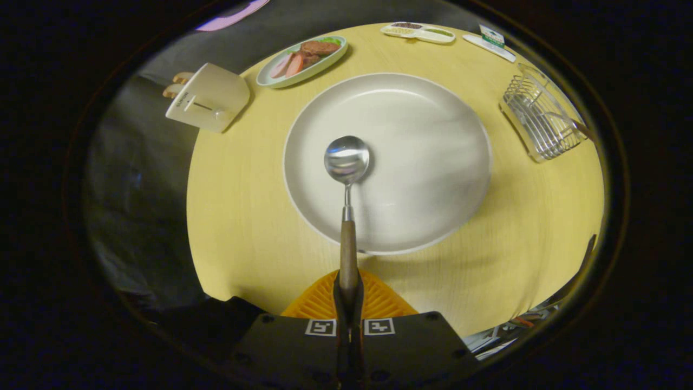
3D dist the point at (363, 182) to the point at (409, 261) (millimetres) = 99
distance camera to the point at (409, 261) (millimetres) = 154
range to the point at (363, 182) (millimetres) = 173
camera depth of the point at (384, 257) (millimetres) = 162
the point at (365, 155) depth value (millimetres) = 158
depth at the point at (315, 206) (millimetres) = 177
